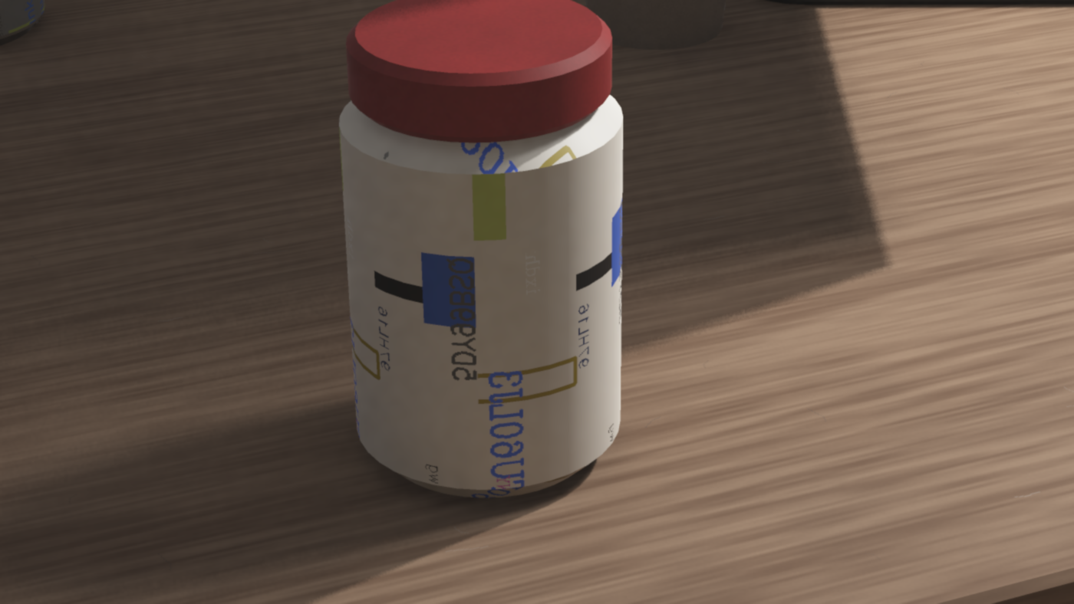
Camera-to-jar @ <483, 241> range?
42.8 cm
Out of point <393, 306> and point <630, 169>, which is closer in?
Point <393, 306>
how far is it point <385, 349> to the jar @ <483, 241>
3.8 cm
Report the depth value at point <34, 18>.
72.8 cm
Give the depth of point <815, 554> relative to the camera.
44.3 cm
